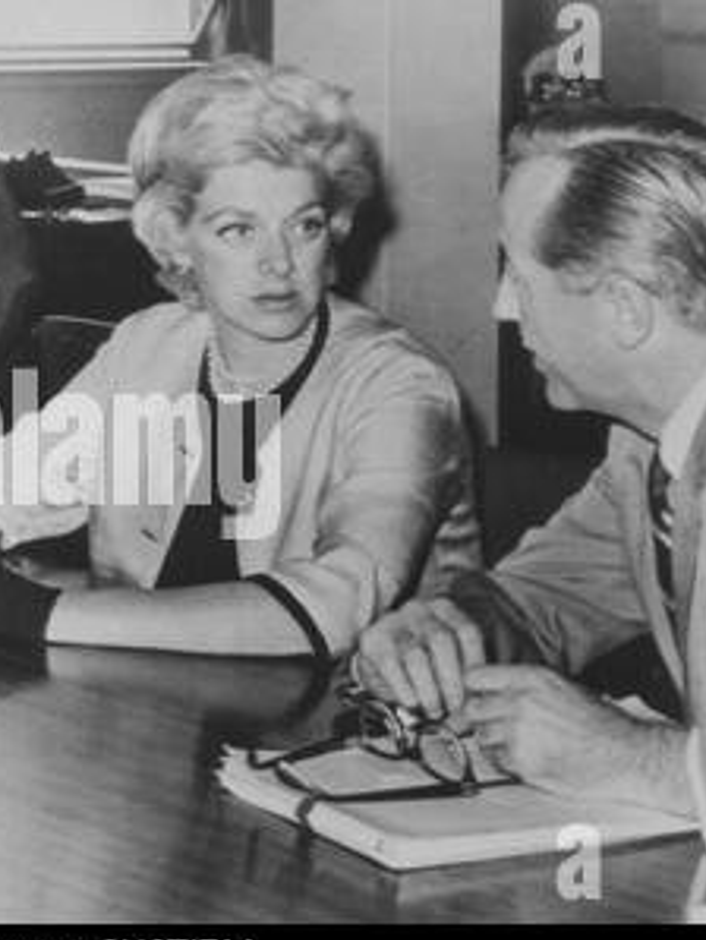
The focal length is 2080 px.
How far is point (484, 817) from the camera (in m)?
1.58
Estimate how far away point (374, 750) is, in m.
1.74
